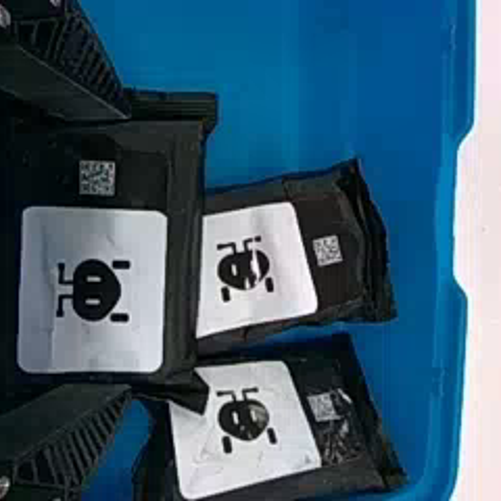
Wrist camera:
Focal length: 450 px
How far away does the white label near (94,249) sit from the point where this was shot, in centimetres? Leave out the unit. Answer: 18.3
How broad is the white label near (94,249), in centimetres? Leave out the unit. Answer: 5.5
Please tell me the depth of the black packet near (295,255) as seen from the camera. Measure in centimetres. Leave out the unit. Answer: 22.5
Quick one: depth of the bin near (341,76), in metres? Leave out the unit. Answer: 0.277
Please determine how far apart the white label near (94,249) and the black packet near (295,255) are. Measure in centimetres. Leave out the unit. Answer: 9.1
